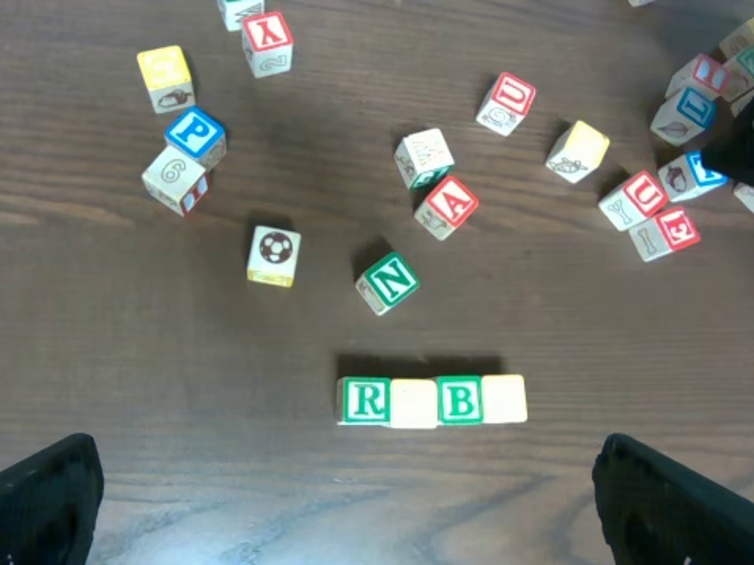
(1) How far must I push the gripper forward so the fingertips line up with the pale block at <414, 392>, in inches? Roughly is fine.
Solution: 7 in
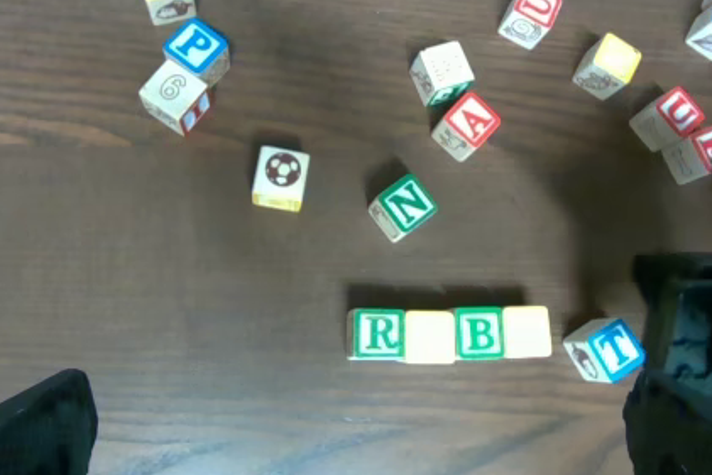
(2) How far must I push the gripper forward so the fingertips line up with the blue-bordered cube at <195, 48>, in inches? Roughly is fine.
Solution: 11 in
